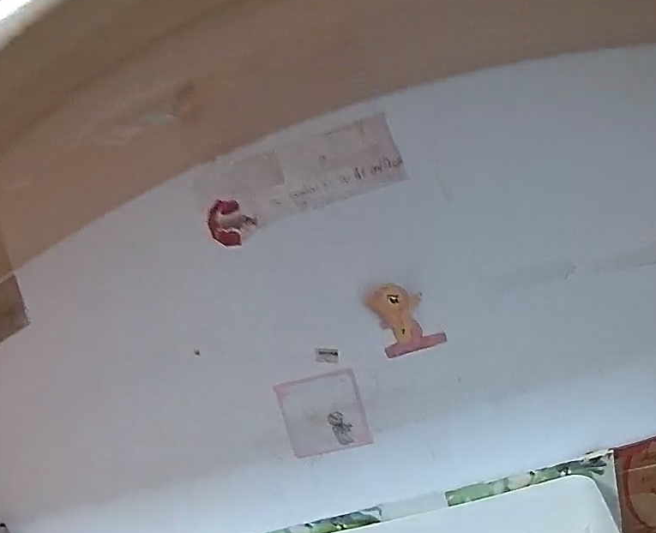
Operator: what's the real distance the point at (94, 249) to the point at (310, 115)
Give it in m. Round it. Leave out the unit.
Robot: 0.23
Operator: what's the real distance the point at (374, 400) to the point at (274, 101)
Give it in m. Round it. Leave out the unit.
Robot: 0.26
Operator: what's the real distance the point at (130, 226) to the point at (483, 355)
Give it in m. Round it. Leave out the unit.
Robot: 0.33
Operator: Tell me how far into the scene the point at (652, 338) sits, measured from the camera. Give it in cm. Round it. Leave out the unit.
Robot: 38
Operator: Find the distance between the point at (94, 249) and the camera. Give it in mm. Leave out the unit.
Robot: 466
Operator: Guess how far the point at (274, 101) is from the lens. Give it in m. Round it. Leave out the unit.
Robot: 0.42
